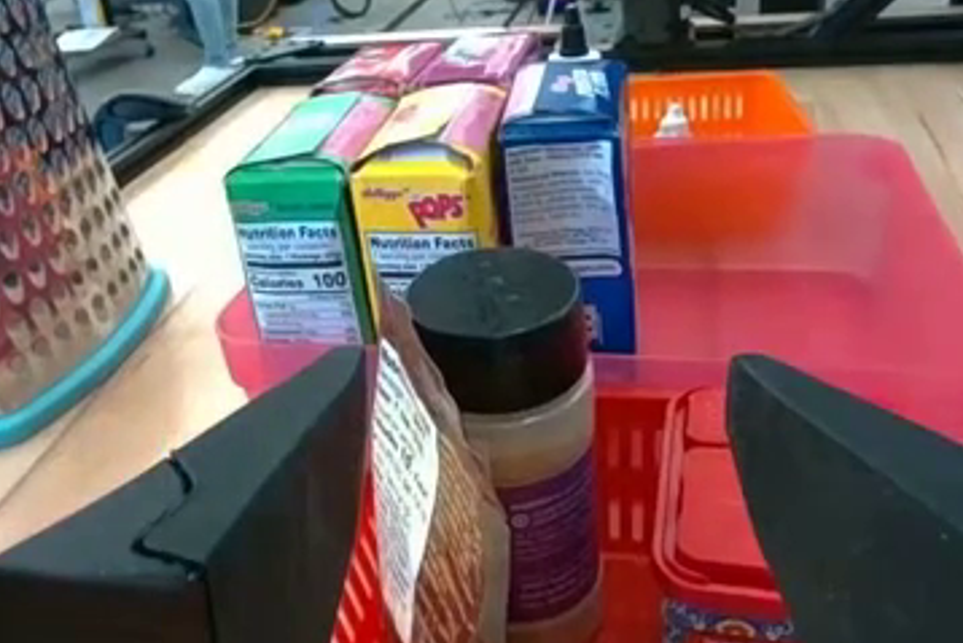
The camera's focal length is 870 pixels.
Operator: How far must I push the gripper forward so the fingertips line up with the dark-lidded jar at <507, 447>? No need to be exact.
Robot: ~6cm.
